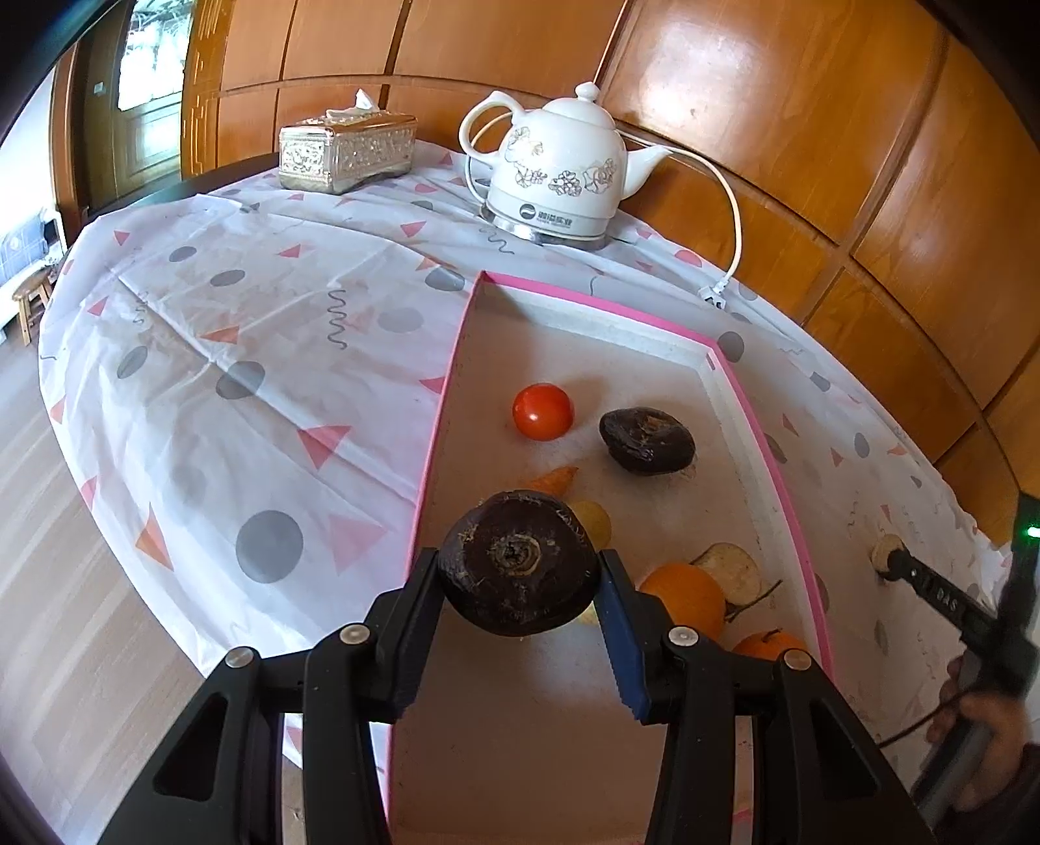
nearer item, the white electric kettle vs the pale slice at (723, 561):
the pale slice
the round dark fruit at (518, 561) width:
42 mm
